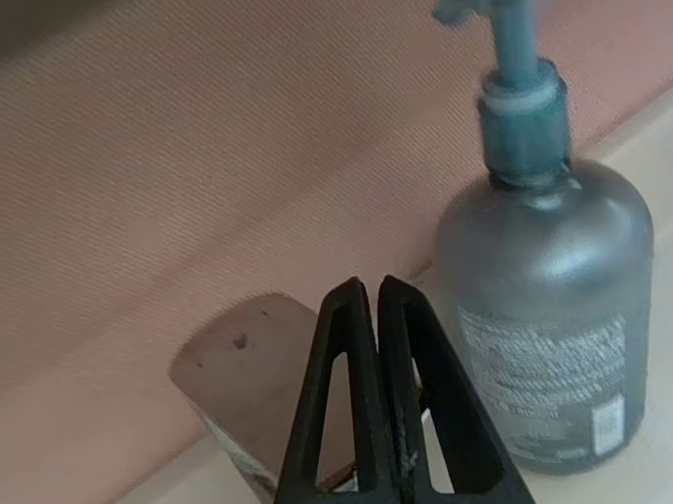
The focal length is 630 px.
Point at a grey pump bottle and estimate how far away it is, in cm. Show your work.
Position in the image: (546, 225)
Opposite edges: (441, 221), (650, 220)
Size in the image = √((650 - 441)² + (221 - 220)²) = 209 px
Real size ≈ 6.9 cm
Depth = focal length × real size / size in the image = 630 × 6.9 / 209 = 20.8 cm
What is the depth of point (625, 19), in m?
0.29
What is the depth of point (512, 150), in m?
0.19
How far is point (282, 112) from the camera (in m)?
0.23
